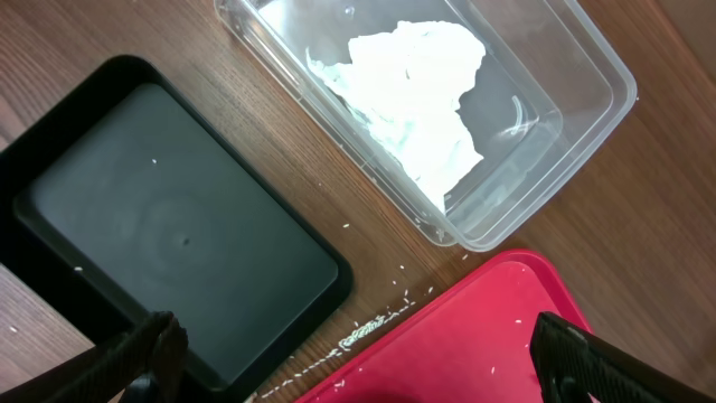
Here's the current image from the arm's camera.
Please estimate the fingertips' distance from the red serving tray @ 451,357. Around 12.1 inches to the red serving tray @ 451,357.
How far apart are the jaw tips and the black tray @ 148,225? Roughly 11.5 inches.
